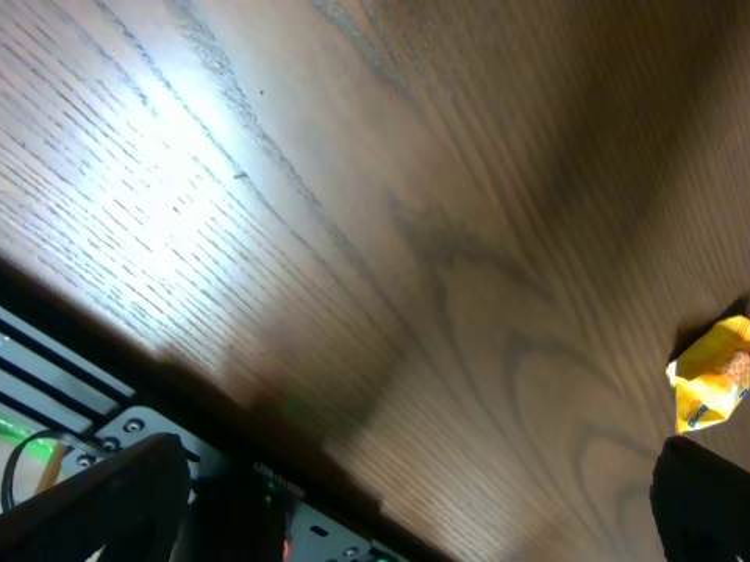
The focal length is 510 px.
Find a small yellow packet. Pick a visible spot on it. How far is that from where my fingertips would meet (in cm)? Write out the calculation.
Where the fingertips would meet: at (411, 461), depth: about 9.5 cm
Small yellow packet: at (713, 372), depth: about 31.1 cm
Forward = object depth - fingertip depth = 31.1 - 9.5 = 21.6 cm
Right of the fingertips: about 18.4 cm
Down from the fingertips: about 2.2 cm
Straight-line distance = sqrt(forward^2 + right^2 + down^2) = sqrt(21.6^2 + 18.4^2 + 2.2^2) = 28.5 cm
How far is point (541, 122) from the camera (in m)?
0.247
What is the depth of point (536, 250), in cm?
28.5
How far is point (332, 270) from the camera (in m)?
0.272
